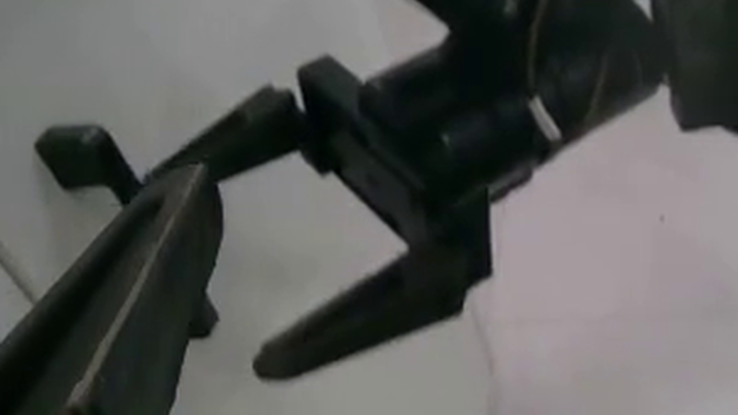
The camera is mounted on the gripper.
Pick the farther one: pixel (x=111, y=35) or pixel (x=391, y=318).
pixel (x=111, y=35)
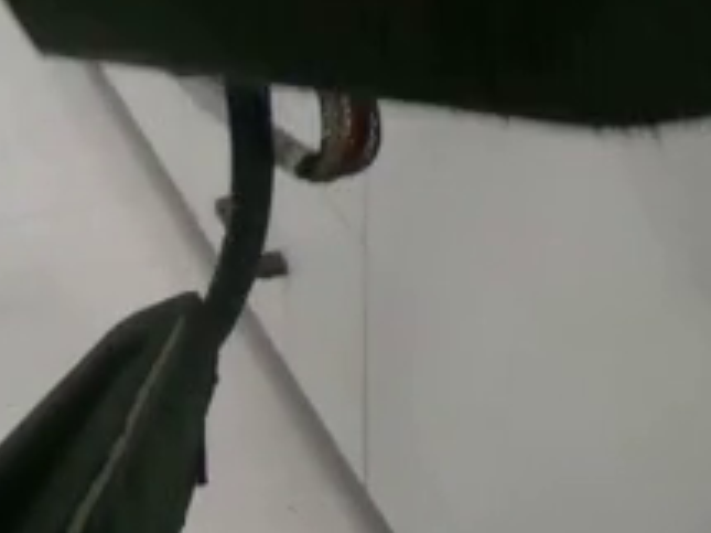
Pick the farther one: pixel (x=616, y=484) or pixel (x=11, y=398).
pixel (x=11, y=398)
